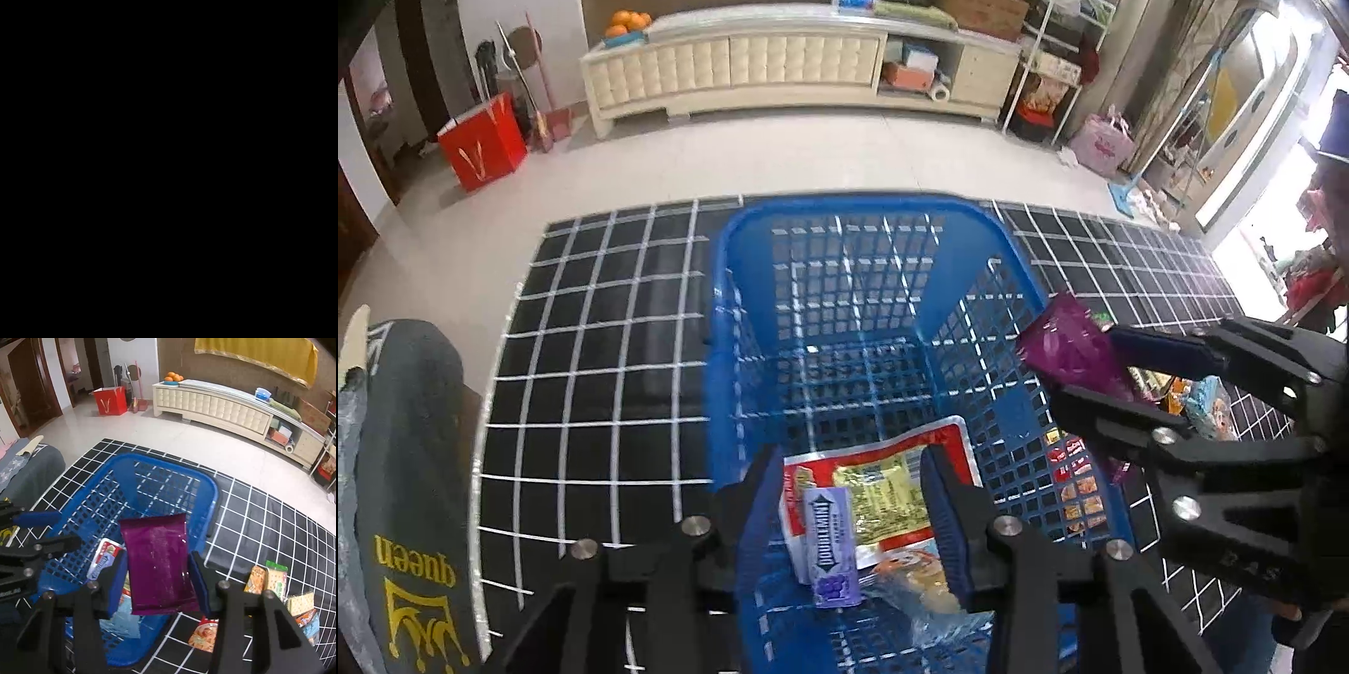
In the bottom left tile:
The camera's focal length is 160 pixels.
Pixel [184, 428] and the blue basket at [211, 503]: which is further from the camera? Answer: Pixel [184, 428].
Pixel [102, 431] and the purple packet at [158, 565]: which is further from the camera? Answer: Pixel [102, 431].
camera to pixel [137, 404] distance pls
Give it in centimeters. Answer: 146.2 cm.
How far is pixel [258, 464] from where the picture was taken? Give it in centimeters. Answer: 100.4 cm.
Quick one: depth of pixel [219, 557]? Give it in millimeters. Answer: 245 mm.
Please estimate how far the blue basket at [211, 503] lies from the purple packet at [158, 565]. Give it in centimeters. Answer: 9.6 cm.
